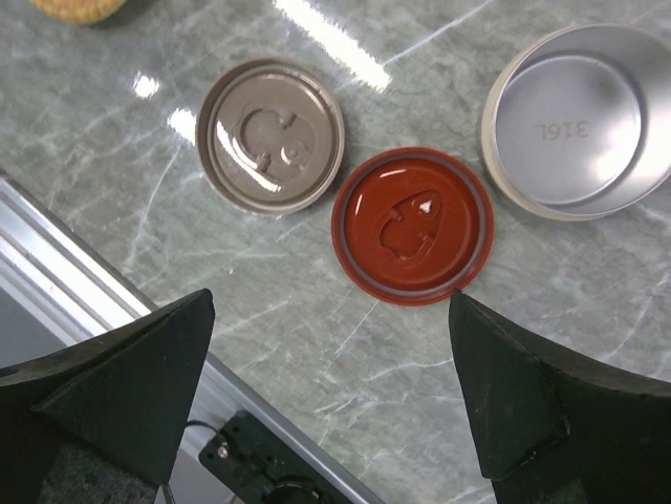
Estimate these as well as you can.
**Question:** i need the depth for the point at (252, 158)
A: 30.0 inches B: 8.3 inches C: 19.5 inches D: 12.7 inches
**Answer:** D: 12.7 inches

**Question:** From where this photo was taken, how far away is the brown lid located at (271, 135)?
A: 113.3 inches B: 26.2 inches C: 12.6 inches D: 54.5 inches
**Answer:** C: 12.6 inches

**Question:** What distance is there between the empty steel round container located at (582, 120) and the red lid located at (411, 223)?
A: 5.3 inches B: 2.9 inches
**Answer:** A: 5.3 inches

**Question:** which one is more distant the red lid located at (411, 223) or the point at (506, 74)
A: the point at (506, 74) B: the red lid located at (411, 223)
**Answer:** B: the red lid located at (411, 223)

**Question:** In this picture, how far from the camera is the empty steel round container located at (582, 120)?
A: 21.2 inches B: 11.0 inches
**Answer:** B: 11.0 inches

